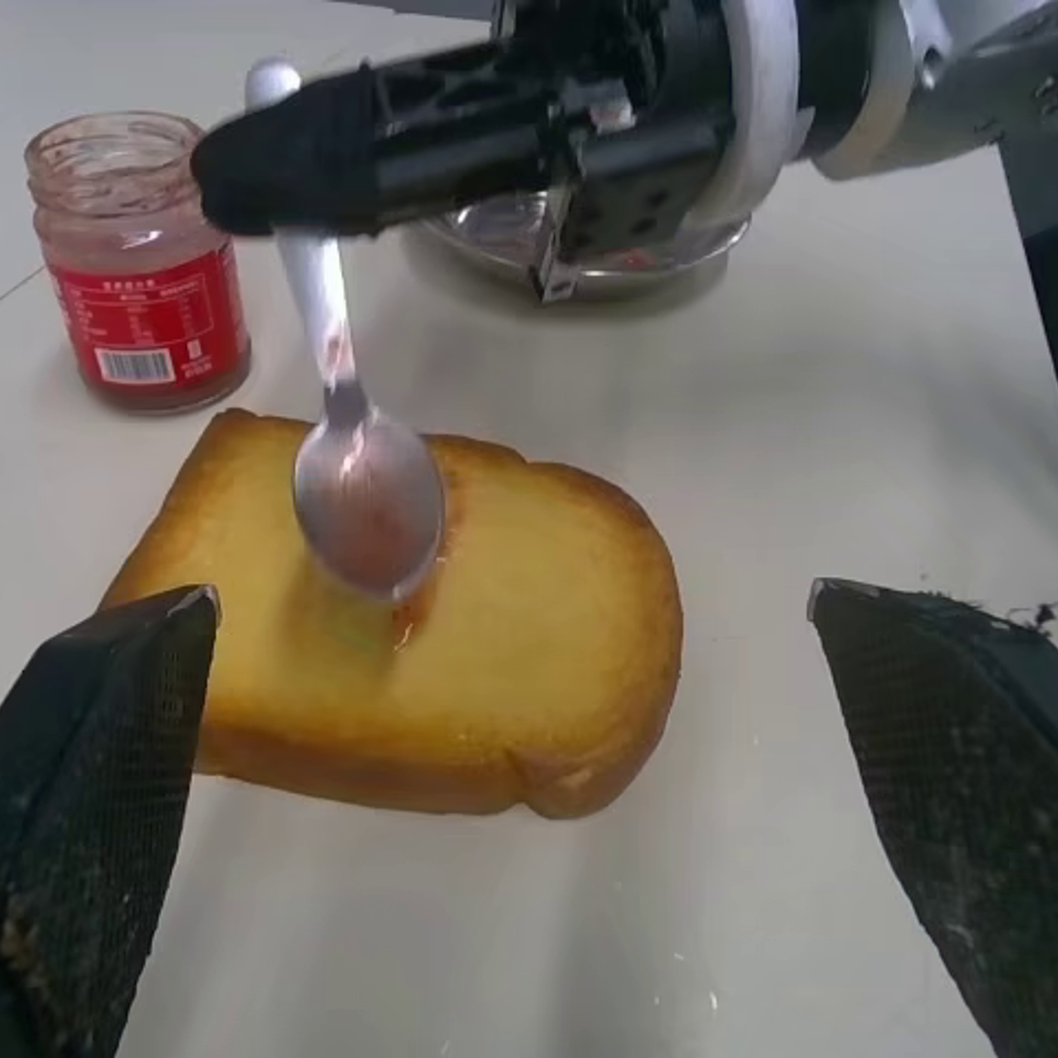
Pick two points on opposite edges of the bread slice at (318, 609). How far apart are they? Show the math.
Physical size ≈ 13.7 cm
Edge pixels: (113, 584), (679, 653)
Apparent size = √((679 − 113)² + (653 − 584)²) = 570 px
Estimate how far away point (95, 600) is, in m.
0.23
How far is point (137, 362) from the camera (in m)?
0.27
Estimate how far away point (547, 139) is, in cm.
16.8
